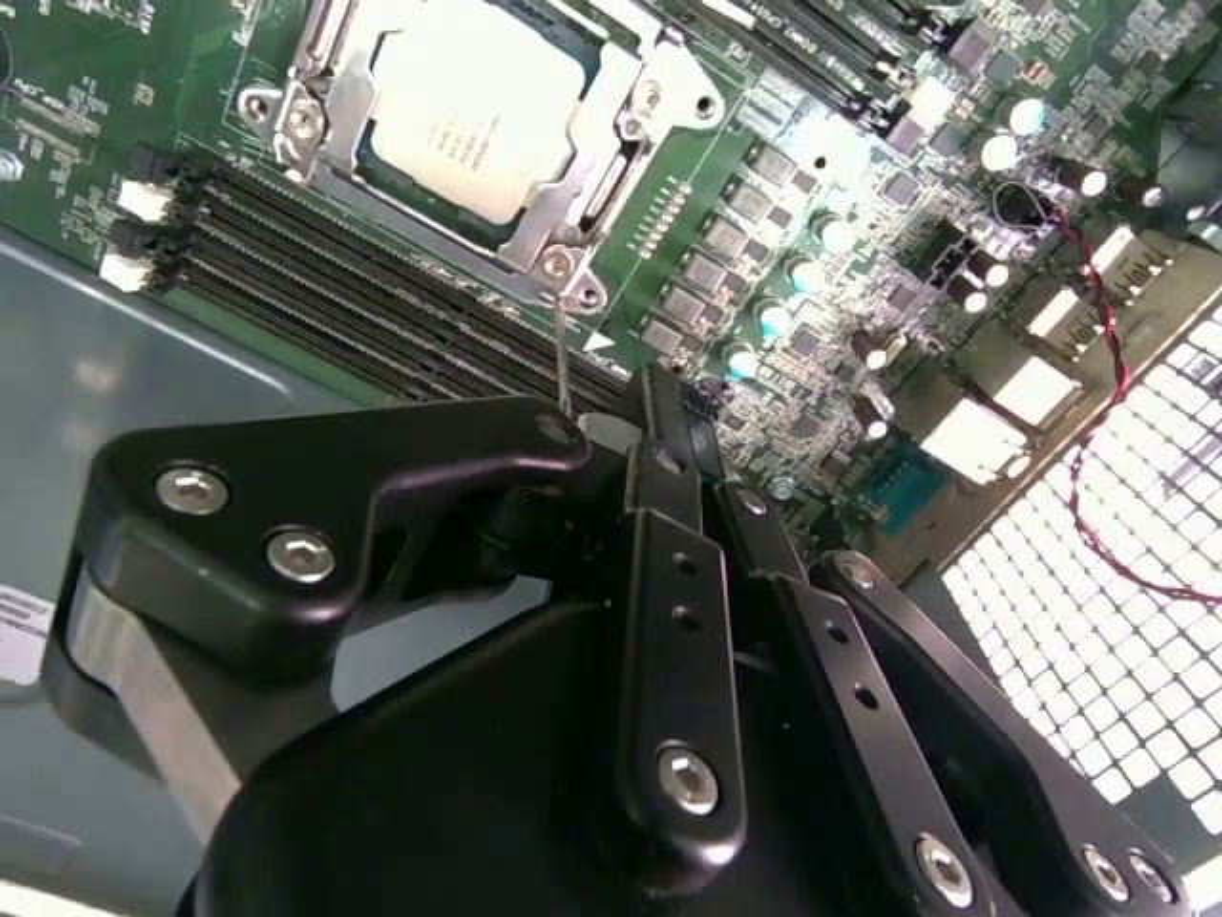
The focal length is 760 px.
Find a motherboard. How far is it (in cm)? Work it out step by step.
Position in the image: (795, 201)
Edge pixels: (96, 269), (1169, 269)
Span in the image = 1169 - 96 = 1073 px
Actual span ~ 26.6 cm
Depth = focal length * actual span / span in the image = 760 * 26.6 / 1073 = 18.8 cm
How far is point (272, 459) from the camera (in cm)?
7.9
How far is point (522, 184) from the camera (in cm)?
18.5
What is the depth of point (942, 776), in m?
0.095
